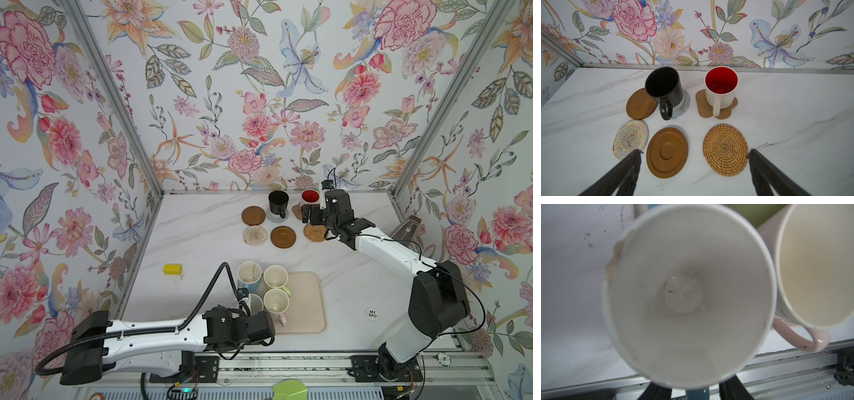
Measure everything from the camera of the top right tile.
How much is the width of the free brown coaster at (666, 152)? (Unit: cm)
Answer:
10.8
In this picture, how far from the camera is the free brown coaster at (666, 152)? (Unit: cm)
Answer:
28.0
